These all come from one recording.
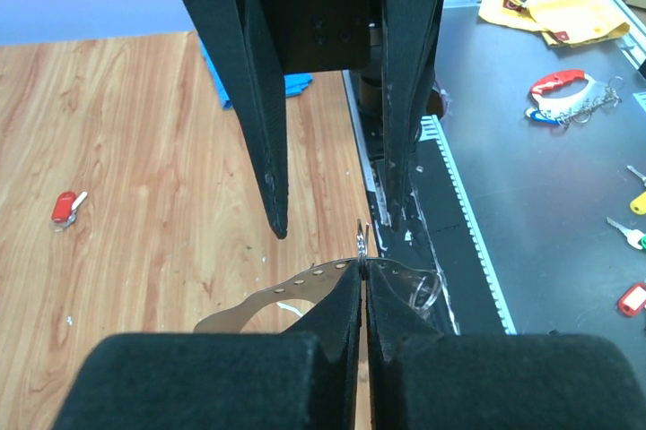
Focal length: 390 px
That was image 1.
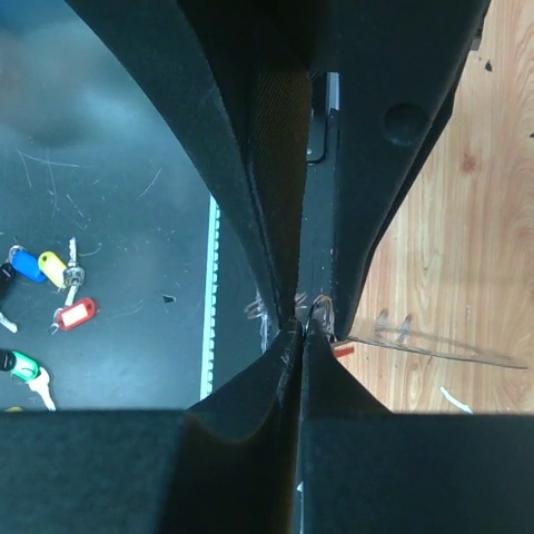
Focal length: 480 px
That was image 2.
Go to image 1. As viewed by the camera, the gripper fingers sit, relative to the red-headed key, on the left.
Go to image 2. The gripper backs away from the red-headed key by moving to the right.
